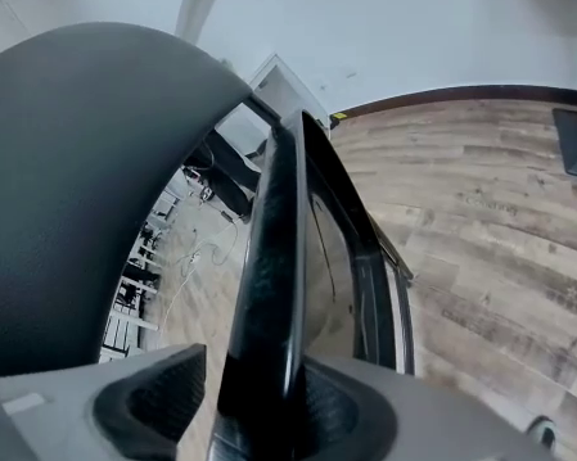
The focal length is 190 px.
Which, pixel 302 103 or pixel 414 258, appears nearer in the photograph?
pixel 414 258

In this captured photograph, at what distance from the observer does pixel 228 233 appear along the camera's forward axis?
6.678ft

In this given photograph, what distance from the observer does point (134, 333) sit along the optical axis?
94.30 inches

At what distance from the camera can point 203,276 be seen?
192.5cm

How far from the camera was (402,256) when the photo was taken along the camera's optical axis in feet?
2.561

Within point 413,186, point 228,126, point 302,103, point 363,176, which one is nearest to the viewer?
point 413,186

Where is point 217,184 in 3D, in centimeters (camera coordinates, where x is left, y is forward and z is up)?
(59.5, 157.9, 41.1)

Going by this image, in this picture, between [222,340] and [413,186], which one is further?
[222,340]

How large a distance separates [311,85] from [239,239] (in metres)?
1.477

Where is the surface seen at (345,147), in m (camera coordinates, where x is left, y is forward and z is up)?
(-0.433, 1.425, 0.619)

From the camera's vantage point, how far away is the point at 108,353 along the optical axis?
1.497 metres

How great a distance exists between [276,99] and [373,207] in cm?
142.8

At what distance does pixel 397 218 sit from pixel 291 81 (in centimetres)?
134.3

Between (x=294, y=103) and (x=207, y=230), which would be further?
(x=207, y=230)

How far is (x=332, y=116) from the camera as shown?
1.640 metres

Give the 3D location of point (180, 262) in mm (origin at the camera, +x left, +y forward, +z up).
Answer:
(1701, 2718, -498)

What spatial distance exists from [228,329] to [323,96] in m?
1.979

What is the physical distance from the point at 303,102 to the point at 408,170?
1.117 m

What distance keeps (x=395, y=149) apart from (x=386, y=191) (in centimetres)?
31.5

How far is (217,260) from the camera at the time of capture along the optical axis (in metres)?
1.890

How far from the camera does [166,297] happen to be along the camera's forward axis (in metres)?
2.427

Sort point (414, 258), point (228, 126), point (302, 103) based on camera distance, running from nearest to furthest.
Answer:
point (414, 258) → point (302, 103) → point (228, 126)

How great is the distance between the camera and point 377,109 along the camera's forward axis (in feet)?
4.414
